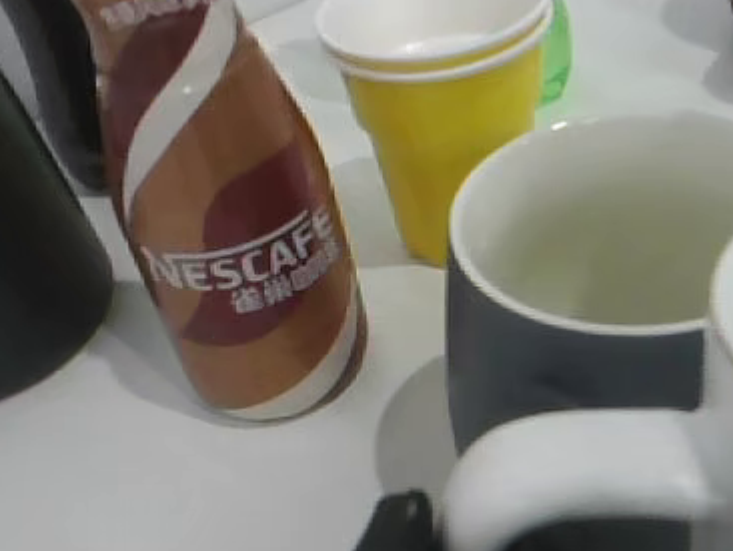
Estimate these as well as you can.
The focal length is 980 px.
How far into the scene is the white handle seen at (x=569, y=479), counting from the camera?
It's roughly 93 millimeters from the lens.
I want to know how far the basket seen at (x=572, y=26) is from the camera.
I don't see any basket in this image.
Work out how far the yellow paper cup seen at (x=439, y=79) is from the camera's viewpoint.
About 278 millimeters.
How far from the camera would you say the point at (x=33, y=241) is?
Looks like 310 millimeters.
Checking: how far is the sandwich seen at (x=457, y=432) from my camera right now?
I don't see any sandwich in this image.
